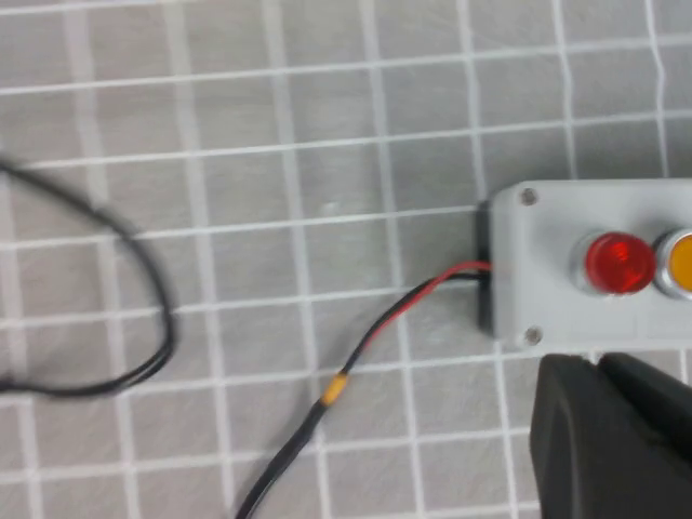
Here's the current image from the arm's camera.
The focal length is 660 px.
Looking at pixel [534, 340] and pixel [304, 133], the camera sits closer to pixel [534, 340].
The distance from the camera to pixel [524, 479] comes out to 338 millimetres.
The depth of pixel [524, 172] is 339 millimetres.
